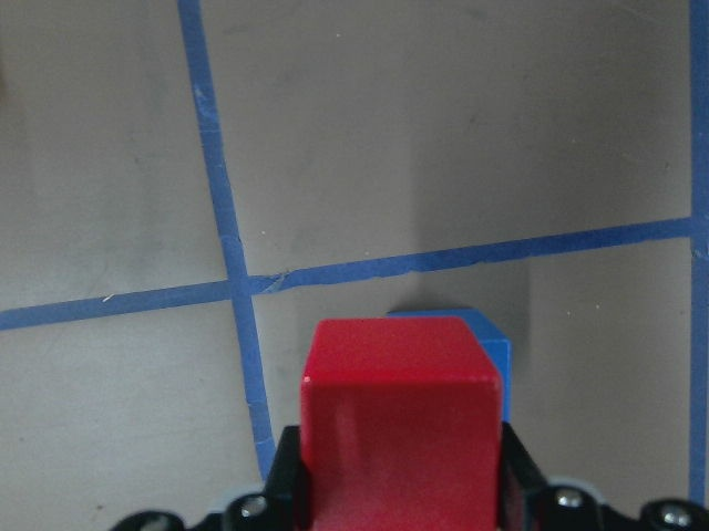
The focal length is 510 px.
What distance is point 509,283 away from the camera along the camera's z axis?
0.866 feet

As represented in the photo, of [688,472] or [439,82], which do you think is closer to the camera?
[439,82]

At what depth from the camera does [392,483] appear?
130 millimetres

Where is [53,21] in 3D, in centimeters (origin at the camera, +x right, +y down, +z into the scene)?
(-13.9, -10.9, 23.0)

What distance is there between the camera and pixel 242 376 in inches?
10.47

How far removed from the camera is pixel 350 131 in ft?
0.81

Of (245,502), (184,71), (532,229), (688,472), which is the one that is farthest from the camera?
(688,472)

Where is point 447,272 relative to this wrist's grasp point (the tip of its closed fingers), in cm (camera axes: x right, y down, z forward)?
(3.3, -5.5, 10.2)

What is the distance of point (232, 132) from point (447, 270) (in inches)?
4.93

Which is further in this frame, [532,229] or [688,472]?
[688,472]

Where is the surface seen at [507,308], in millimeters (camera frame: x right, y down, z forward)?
(76, 24, 266)

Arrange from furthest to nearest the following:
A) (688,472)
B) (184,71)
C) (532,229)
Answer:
(688,472)
(532,229)
(184,71)

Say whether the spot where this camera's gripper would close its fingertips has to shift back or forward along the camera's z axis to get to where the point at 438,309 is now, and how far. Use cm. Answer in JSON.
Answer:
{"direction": "forward", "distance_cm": 10.5}

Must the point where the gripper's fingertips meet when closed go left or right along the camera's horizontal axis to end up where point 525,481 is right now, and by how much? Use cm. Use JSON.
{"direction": "right", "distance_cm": 2.8}

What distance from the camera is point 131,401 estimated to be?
0.27 m

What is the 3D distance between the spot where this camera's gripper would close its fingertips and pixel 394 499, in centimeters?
2.9

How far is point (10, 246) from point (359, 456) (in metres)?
0.21

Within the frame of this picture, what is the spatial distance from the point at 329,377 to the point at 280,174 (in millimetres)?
145

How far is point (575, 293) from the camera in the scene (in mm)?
267

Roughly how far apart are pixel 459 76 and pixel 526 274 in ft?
0.34

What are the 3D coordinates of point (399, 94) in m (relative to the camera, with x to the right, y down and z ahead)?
(0.018, -0.080, 0.244)

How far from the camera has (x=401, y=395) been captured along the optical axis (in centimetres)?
12.6

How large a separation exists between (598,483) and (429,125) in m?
0.22

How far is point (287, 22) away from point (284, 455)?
19.0 cm

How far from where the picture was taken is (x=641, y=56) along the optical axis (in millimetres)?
246

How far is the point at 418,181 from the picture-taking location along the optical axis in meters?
0.25

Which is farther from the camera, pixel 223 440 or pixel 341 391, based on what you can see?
pixel 223 440
